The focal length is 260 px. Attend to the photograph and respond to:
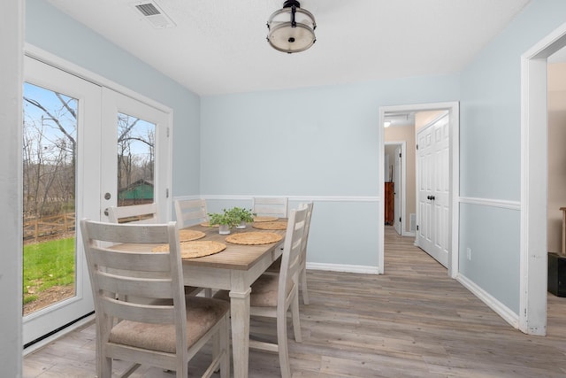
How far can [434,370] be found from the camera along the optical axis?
1.51m

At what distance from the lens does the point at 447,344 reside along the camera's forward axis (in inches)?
69.0

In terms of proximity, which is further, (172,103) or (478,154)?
(172,103)

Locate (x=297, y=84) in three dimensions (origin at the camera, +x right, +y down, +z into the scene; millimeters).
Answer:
(187, -1337, 3312)

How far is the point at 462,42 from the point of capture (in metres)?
2.36

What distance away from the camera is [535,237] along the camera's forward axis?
1848 mm

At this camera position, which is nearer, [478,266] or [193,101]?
[478,266]

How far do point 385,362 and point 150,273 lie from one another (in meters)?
1.46

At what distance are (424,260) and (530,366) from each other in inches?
86.4

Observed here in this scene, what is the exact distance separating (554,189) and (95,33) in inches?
191

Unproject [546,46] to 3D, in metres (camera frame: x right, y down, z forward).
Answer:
(1.73, -0.93, 1.70)

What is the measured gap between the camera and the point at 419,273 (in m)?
3.17

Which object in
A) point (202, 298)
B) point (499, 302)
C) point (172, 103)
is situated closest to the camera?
point (202, 298)

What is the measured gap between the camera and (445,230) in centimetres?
341

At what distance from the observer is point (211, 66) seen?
2.84 meters

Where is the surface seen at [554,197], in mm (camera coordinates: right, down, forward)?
(3036, 99, 2887)

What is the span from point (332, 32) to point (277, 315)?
2203 mm

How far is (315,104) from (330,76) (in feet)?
1.32

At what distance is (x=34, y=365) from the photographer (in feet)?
5.10

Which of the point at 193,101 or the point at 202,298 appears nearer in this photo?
the point at 202,298

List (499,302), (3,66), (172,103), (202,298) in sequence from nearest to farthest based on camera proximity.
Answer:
(3,66)
(202,298)
(499,302)
(172,103)

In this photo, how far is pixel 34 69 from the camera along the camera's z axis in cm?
173

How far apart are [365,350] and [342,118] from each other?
2.53 meters
